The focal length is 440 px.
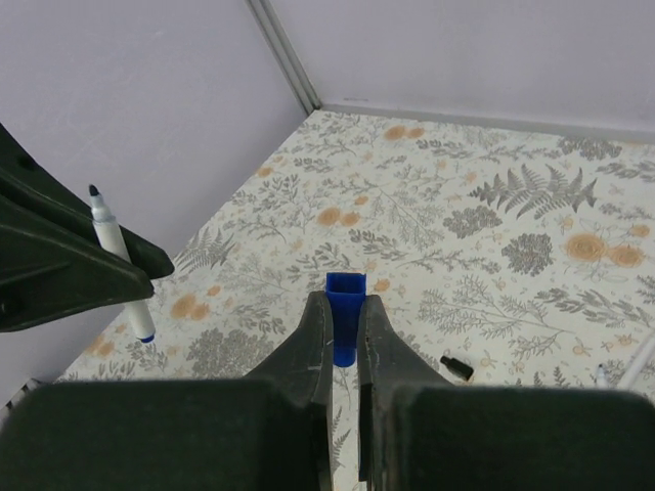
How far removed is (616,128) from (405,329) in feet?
1.300

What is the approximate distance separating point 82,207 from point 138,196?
61.5 centimetres

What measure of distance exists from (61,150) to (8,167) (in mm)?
556

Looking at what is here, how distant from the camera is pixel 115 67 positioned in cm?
70.2

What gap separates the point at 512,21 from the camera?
0.563 meters

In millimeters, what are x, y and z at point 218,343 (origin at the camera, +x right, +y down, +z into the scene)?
(-148, 134, 614)

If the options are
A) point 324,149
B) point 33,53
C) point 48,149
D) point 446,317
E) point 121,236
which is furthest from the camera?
point 324,149

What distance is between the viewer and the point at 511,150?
0.622 metres

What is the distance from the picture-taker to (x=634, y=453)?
0.029m

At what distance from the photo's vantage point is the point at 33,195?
7.84 inches

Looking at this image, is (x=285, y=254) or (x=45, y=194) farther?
(x=285, y=254)

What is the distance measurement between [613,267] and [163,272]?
448 mm

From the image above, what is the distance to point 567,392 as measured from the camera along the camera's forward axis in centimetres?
3.3

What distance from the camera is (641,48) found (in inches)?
19.30

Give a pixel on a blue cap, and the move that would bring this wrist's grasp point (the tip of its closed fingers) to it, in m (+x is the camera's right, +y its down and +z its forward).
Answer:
(345, 292), offset (-0.001, -0.005, -0.009)

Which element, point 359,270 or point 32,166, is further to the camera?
point 359,270

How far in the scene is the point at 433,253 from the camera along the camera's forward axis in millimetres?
560

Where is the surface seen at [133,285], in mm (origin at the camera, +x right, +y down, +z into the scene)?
(-84, 18, 197)
